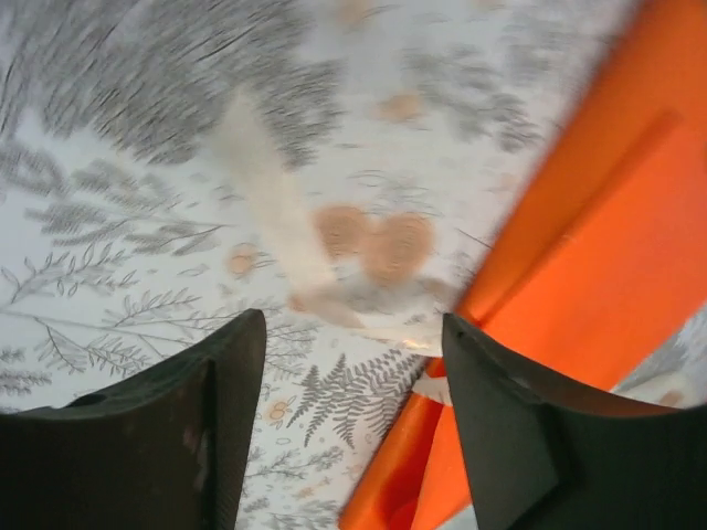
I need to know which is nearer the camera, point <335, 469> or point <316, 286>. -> point <316, 286>
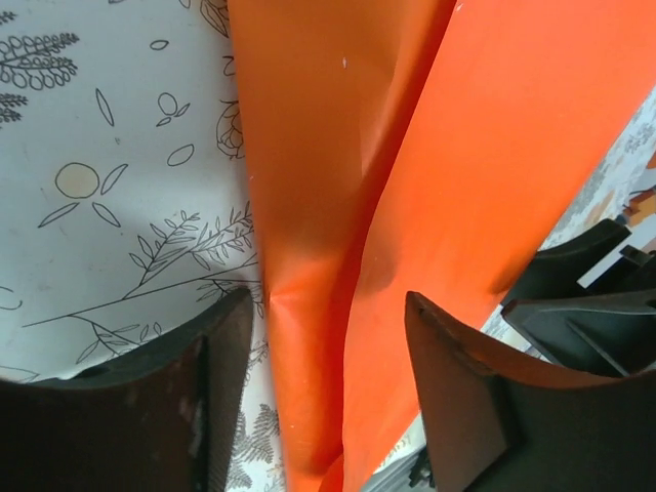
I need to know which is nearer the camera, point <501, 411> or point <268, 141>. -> point <501, 411>
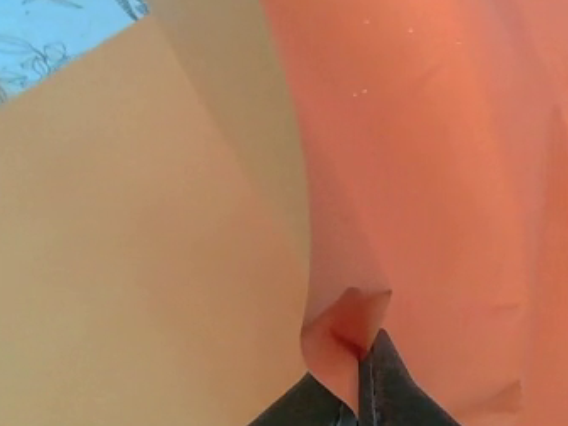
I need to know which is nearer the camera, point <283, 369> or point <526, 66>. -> point <283, 369>
